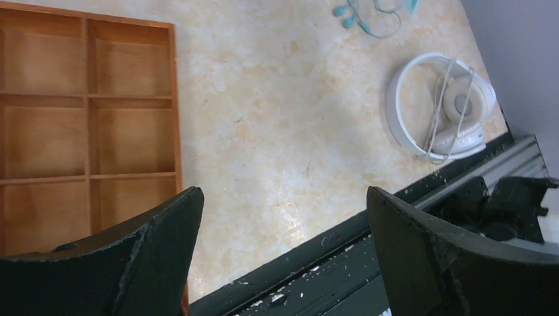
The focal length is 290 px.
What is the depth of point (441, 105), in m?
0.537
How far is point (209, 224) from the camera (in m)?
0.361
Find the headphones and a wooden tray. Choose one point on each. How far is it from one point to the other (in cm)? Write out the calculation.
Headphones: at (467, 100), depth ≈ 47.8 cm
Wooden tray: at (89, 145), depth ≈ 28.5 cm
Offset across the image ≈ 51.3 cm
Depth offset = 47.8 - 28.5 = 19.3 cm
Total distance = √(offset across the image² + depth offset²) = √(51.3² + 19.3²) = 54.8 cm
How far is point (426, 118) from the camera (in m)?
0.519
